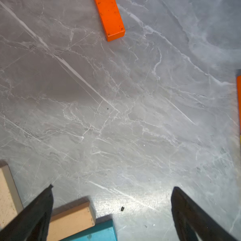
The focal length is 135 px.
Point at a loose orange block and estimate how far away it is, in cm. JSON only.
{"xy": [110, 18], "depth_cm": 20.5}
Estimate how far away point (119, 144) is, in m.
0.22
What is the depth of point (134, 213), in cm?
21.8
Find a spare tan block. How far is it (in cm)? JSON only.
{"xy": [70, 221], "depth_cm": 20.2}
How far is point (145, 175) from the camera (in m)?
0.22
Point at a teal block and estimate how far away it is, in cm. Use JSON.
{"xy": [97, 231], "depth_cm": 20.3}
